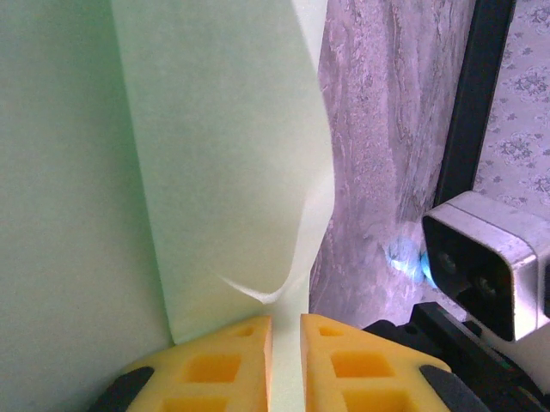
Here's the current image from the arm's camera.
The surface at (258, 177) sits 7.9 centimeters from the camera.
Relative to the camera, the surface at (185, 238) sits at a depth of 6.9 centimeters.
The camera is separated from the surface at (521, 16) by 58.9 centimeters.
